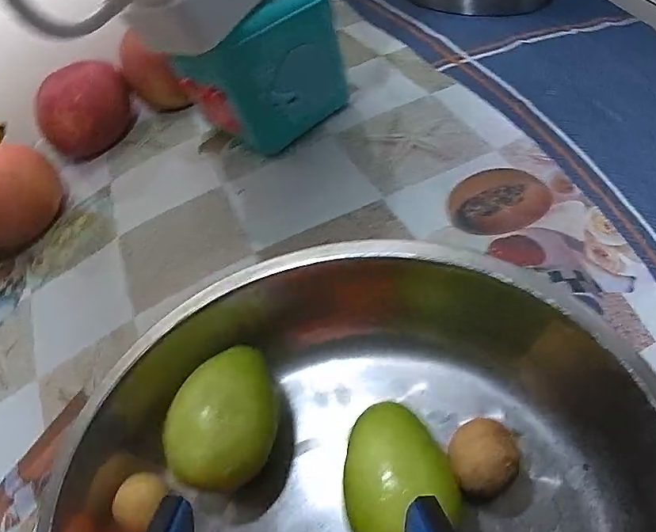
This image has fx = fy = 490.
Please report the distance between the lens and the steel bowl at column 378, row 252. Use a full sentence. The steel bowl at column 378, row 252 is at a depth of 173 mm.
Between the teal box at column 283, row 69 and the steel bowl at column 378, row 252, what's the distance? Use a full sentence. Between the teal box at column 283, row 69 and the steel bowl at column 378, row 252, the distance is 119 mm.
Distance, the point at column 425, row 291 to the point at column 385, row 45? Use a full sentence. The real-world distance between the point at column 425, row 291 and the point at column 385, row 45 is approximately 222 mm.
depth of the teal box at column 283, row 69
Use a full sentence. The distance from the camera to the teal box at column 283, row 69 is 232 mm.
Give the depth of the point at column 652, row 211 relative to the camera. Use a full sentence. The distance between the lens and the point at column 652, row 211 is 198 mm.
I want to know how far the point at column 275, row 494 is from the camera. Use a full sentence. The depth at the point at column 275, row 494 is 160 mm.
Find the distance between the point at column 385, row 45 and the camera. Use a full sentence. Measured from the camera, the point at column 385, row 45 is 318 mm away.
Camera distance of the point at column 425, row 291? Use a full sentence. Along the camera's viewing axis, the point at column 425, row 291 is 171 mm out.
